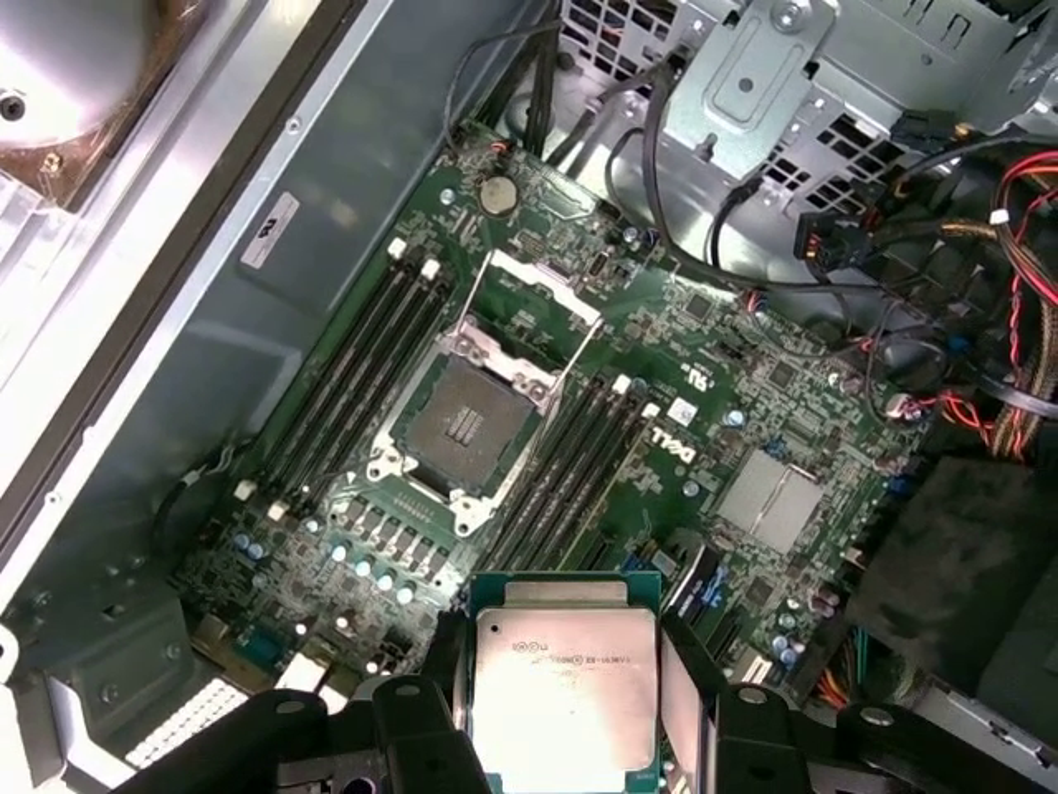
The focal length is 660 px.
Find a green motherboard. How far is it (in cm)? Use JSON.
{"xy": [519, 397], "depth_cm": 34.8}
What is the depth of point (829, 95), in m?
0.277
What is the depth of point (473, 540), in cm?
35.0
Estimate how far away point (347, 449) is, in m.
0.349
